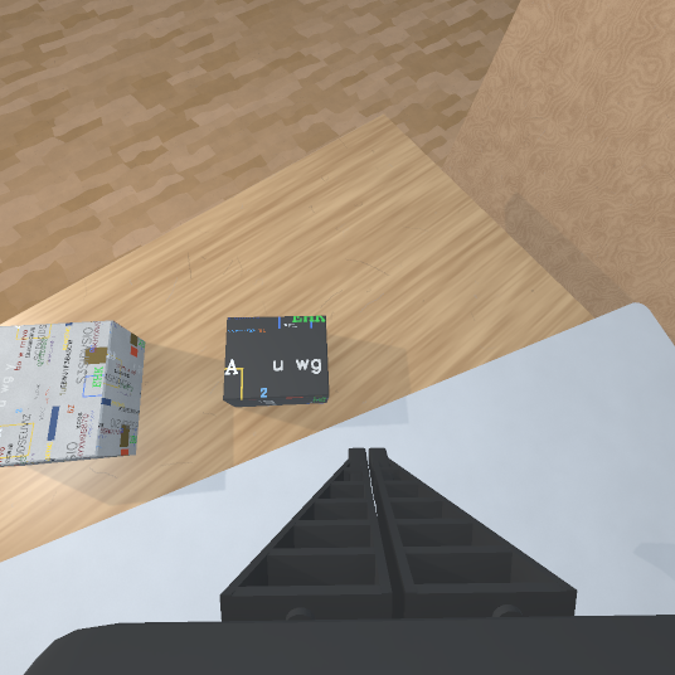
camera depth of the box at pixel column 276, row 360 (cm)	20.9
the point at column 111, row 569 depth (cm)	19.8
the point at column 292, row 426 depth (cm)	23.2
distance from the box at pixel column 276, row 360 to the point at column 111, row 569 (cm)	15.0
